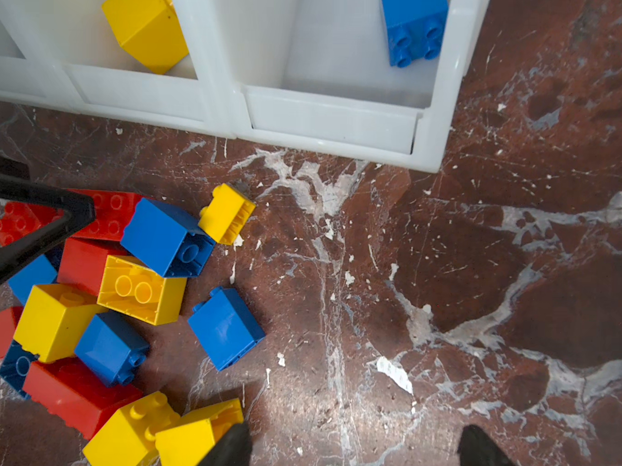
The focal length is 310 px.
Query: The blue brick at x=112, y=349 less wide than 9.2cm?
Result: yes
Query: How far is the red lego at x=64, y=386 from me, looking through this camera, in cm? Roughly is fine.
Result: 20
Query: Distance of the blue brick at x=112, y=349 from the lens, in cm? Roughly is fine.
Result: 21
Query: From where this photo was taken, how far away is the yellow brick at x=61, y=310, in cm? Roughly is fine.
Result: 20
